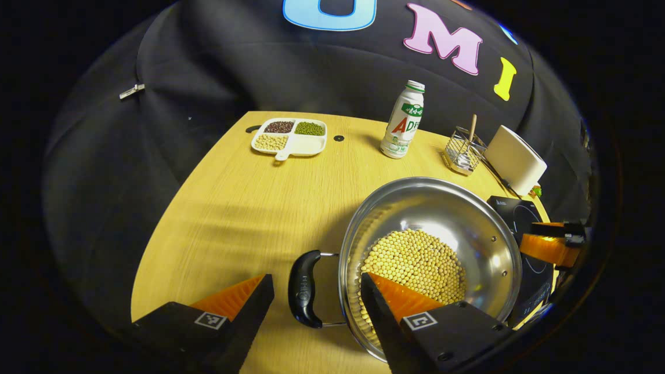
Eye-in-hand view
**If you stretched a string from the steel pot at (445, 210) straight to the spot at (376, 316), how long would it be? Answer in cm.**
about 22.2 cm

**So how far away from us is the steel pot at (445, 210) in this picture? Answer in cm.**
about 24.9 cm

**Give me the range from the camera to the spot at (173, 192). Answer in cm.**
about 47.4 cm

**At what distance from the camera does the spot at (261, 72) appear? Answer in cm.**
about 43.7 cm

**Tell me how far into the scene the spot at (376, 316) sits, measured from the camera. Answer in cm.**
about 9.1 cm

